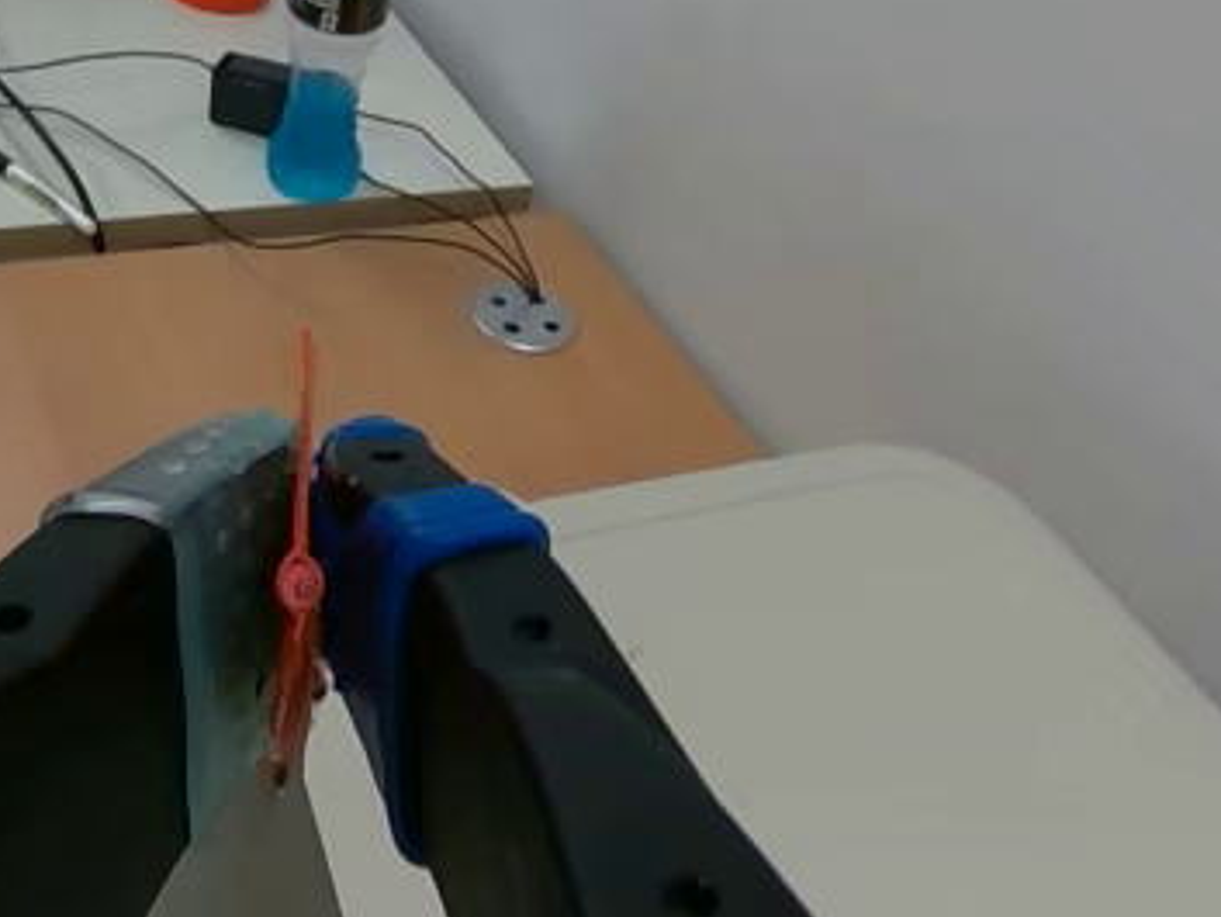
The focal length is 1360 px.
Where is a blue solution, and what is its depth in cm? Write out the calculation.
Position in the image: (319, 136)
Endpoints: (316, 70), (316, 202)
Apparent size = 202 - 70 = 132 px
Actual size ~ 9.5 cm
Distance = focal length * actual size / apparent size = 1360 * 9.5 / 132 = 97.9 cm
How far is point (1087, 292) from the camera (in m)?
0.657
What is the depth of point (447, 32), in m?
1.188
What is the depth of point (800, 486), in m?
0.527
